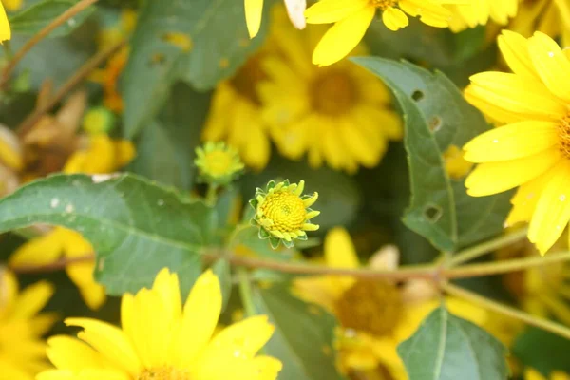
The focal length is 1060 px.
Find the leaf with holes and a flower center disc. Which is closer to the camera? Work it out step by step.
Leaf with holes: pixel (427, 161), depth ≈ 23.7 cm
Flower center disc: pixel (370, 307), depth ≈ 30.0 cm
Compare the depths: 23.7 < 30.0
Closer to the camera: leaf with holes
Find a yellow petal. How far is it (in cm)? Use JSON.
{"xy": [199, 318], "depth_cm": 22.5}
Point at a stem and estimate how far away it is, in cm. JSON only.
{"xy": [67, 87], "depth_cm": 29.2}
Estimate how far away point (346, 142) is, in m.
0.34
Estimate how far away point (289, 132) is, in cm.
32.6
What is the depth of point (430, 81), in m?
0.23
